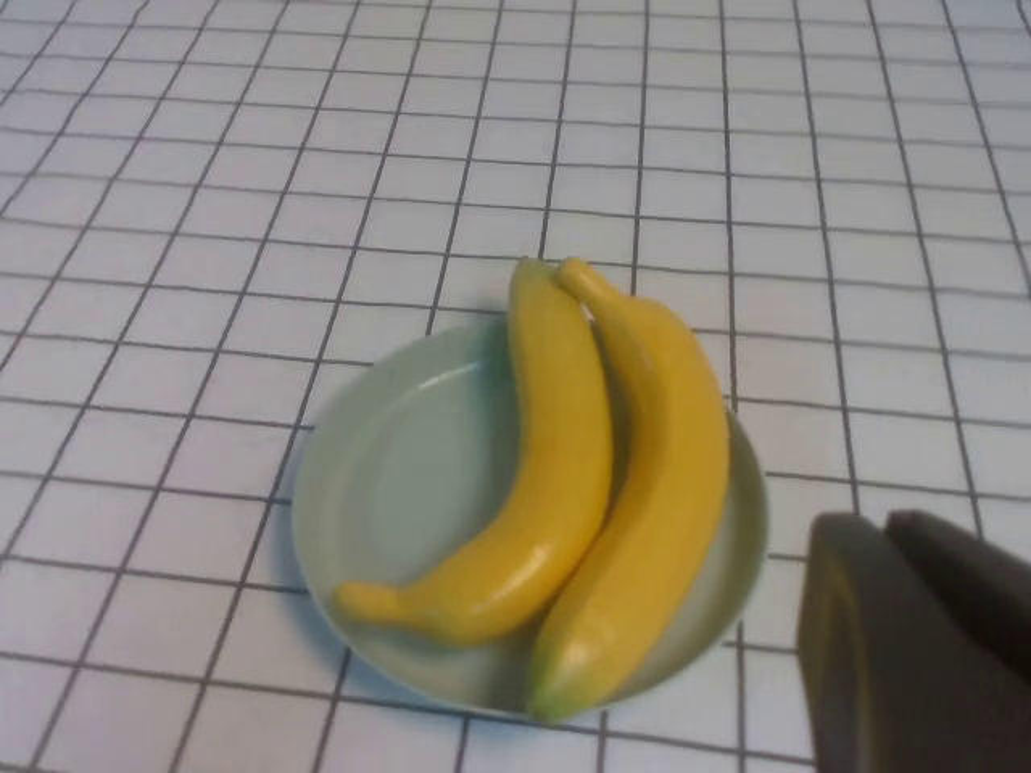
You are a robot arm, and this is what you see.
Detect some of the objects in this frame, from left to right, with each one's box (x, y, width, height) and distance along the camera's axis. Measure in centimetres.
light green plate: [293, 320, 474, 398]; 40.2 cm
yellow banana: [335, 259, 277, 387]; 33.8 cm
yellow banana: [528, 259, 202, 462]; 33.1 cm

